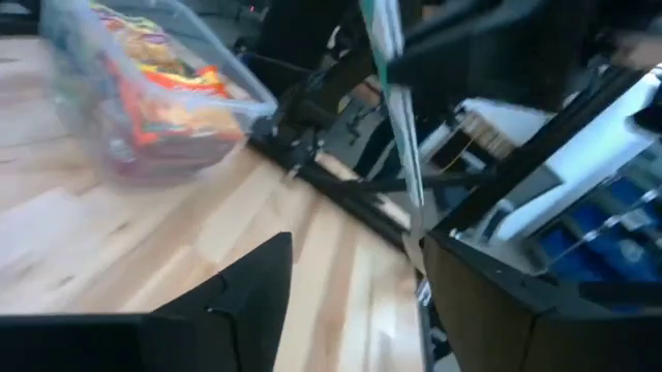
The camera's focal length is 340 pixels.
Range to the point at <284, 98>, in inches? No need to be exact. 24 in
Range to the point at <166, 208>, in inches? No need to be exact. 16 in
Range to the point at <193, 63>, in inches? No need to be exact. 19 in
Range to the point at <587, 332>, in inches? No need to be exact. 2 in
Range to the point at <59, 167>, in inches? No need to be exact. 14 in
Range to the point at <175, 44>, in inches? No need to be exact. 19 in
